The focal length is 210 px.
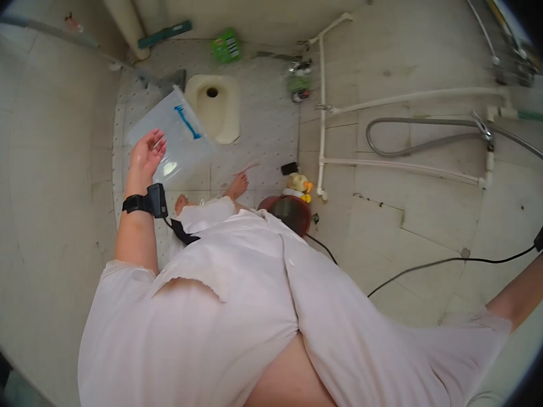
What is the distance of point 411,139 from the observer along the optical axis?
1.985ft

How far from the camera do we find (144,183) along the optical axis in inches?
15.60

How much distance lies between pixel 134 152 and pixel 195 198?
3.075 feet

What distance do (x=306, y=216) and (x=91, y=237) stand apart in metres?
1.298

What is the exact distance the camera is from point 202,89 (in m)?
1.262

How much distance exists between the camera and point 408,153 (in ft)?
2.032

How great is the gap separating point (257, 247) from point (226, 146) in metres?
1.112

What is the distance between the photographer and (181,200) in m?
1.241

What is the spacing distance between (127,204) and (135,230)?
0.071 m

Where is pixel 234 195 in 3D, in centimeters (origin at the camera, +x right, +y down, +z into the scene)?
(-24.0, -5.6, 135.4)

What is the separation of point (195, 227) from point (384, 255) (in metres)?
0.688

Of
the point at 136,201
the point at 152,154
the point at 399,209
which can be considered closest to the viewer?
the point at 136,201

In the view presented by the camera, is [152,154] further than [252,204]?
No

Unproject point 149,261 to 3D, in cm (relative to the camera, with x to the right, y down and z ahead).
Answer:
(-22.6, 10.9, 33.1)

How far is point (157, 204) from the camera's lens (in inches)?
14.62

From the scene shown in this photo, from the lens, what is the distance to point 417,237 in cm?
60.3

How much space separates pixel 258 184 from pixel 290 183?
8.27 inches

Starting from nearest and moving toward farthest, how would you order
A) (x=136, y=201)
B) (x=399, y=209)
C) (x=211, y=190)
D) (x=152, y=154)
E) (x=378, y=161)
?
(x=136, y=201) < (x=152, y=154) < (x=399, y=209) < (x=378, y=161) < (x=211, y=190)

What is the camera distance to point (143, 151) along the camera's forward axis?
0.409 meters

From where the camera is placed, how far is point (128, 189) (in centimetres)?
37.8

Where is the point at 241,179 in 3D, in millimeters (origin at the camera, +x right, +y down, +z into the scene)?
(-193, -156, 1357)

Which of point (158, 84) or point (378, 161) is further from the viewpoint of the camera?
point (158, 84)
